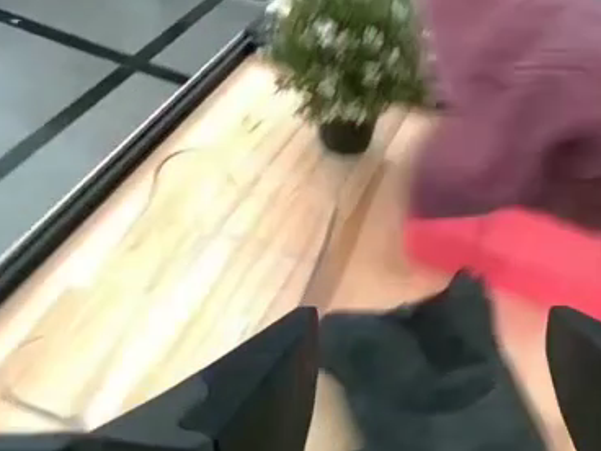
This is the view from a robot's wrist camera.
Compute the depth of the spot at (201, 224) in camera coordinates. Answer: 599 mm
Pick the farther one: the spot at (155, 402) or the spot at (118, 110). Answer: The spot at (118, 110)
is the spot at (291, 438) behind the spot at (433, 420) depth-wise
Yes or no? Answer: No
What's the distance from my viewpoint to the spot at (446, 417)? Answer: 393 mm
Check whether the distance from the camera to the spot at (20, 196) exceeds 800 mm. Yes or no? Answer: Yes
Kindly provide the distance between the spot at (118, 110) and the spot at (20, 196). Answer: 489 mm
